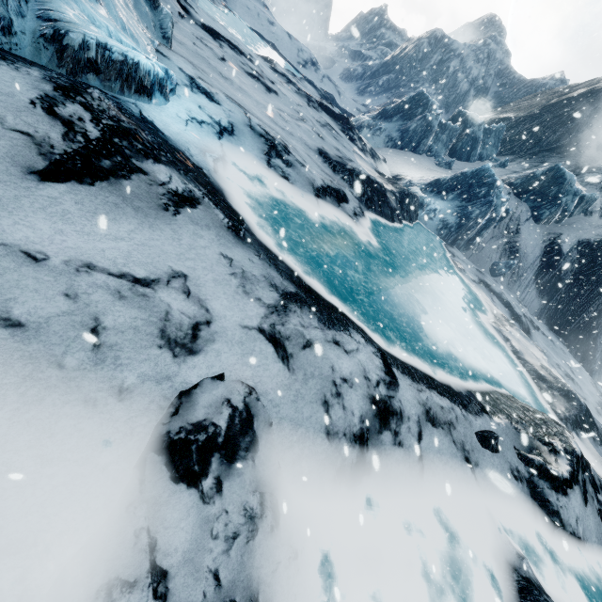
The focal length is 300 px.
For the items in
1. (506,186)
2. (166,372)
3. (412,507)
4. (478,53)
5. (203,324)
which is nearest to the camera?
(166,372)

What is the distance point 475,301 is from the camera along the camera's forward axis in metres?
17.0

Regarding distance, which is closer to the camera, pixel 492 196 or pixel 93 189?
pixel 93 189

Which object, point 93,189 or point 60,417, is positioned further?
point 93,189

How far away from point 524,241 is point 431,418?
93.5 ft

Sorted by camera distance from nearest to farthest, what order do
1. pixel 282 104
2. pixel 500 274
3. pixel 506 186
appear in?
1. pixel 282 104
2. pixel 500 274
3. pixel 506 186

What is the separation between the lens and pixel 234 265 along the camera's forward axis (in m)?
4.64

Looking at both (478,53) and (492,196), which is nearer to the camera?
(492,196)

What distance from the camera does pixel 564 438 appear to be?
7855mm

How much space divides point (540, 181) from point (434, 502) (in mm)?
34385

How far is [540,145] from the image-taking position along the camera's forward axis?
125 ft

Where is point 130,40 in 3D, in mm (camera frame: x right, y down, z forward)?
(-4294, -6541, 7570)

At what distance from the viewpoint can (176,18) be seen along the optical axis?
13.5 metres

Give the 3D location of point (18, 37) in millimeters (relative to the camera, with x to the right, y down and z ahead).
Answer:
(-4618, -4311, 4918)

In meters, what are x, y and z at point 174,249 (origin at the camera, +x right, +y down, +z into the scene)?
(-1.70, -0.69, 4.04)

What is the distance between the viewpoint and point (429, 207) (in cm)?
2359

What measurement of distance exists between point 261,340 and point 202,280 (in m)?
1.12

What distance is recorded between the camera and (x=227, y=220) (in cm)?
527

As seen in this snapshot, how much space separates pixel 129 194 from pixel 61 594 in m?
4.02

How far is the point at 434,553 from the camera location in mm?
4195

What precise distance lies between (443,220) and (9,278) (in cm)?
2610

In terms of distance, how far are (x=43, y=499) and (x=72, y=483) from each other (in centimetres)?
18

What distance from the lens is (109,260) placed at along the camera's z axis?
11.0 feet
